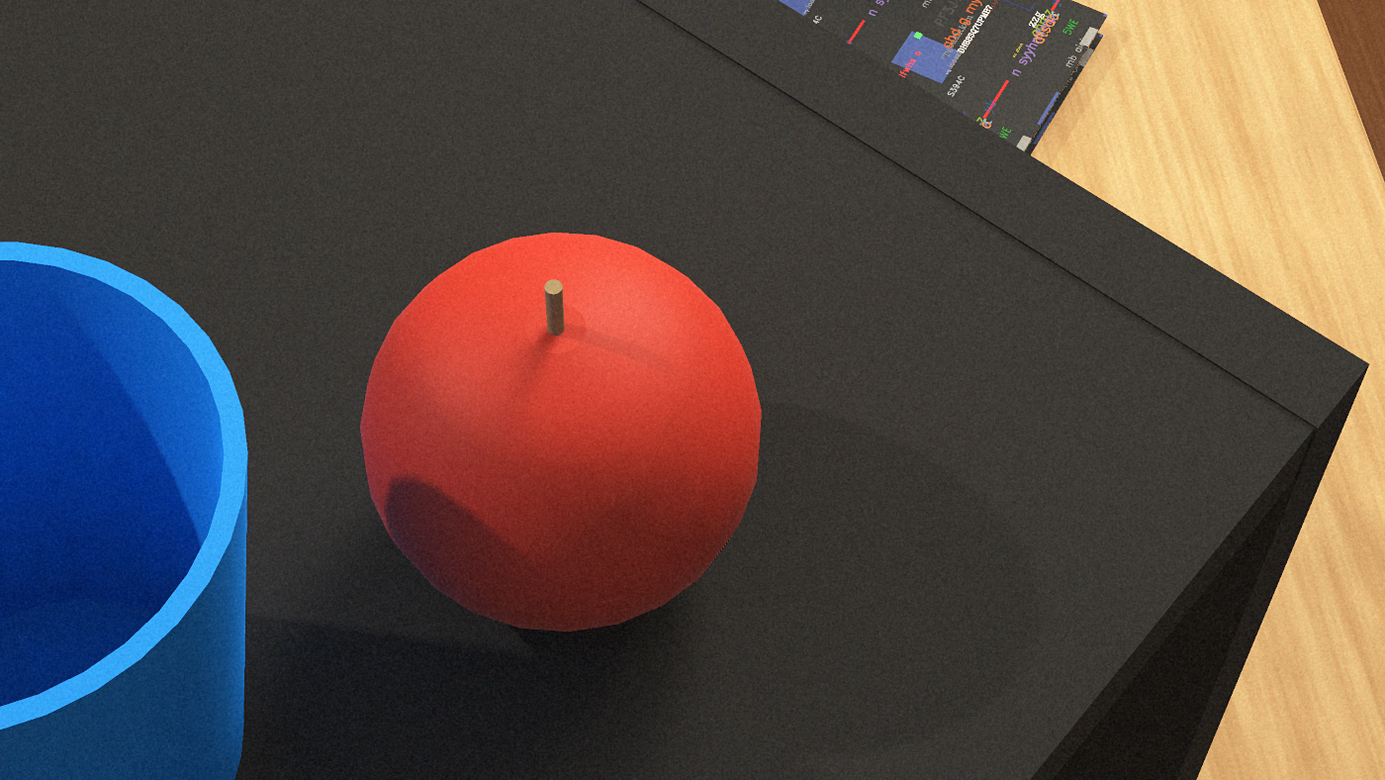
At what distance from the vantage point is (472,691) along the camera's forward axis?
1.303 ft

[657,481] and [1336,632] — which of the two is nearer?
[657,481]

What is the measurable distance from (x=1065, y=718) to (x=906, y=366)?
6.8 cm

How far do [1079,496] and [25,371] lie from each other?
16.7cm

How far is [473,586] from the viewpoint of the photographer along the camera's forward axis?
37.4 cm

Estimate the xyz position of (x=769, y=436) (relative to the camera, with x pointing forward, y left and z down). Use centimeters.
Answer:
(42.3, -1.3, 0.8)

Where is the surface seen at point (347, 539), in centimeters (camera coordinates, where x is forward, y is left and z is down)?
(41.1, 5.5, 2.4)

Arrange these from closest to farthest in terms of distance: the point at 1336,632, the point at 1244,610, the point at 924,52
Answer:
the point at 1244,610 < the point at 1336,632 < the point at 924,52

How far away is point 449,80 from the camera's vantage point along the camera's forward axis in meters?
0.463

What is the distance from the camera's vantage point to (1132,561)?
1.348ft

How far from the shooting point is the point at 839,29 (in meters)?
0.864

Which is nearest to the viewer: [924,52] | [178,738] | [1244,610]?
[178,738]

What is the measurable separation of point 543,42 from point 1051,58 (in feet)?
1.375

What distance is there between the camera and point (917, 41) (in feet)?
2.828

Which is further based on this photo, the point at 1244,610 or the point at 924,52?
the point at 924,52

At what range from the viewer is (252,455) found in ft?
1.377

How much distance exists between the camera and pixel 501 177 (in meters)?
0.451

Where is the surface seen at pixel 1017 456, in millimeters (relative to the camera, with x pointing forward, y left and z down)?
(421, -53, 11)

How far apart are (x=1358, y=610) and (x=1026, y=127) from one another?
19.2 cm

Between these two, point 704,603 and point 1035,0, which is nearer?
point 704,603

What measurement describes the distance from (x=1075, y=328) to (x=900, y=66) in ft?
1.416

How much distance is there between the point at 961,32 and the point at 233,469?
572mm

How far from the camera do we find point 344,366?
42.9cm
